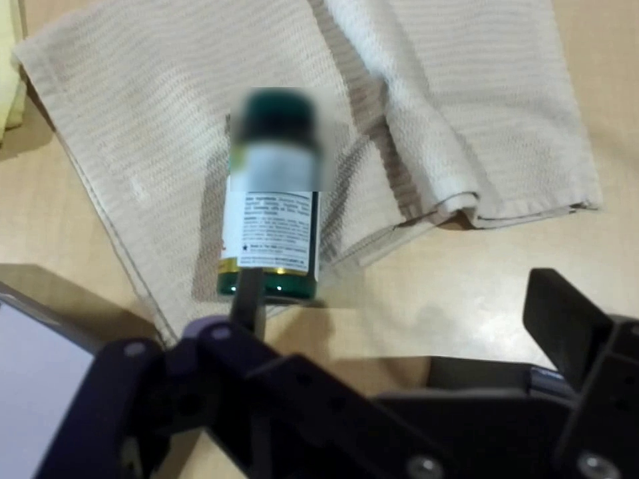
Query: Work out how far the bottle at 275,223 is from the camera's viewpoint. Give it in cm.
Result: 23.8 cm.
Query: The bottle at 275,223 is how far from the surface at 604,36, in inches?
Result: 10.4 in.
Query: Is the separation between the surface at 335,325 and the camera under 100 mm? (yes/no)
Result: No.
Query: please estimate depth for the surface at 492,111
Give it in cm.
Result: 30.5 cm.
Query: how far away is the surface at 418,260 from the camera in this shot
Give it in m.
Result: 0.291 m.
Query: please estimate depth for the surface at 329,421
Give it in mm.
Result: 81 mm.
